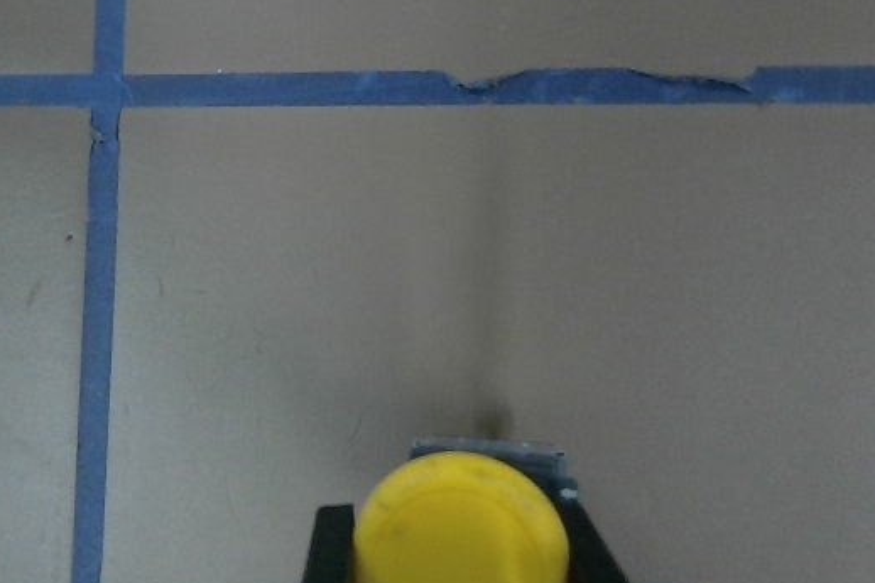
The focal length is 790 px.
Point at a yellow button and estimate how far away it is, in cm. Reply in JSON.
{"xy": [461, 544], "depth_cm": 13.3}
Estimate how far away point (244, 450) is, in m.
0.235
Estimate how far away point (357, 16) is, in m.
0.229
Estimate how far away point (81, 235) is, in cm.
24.4
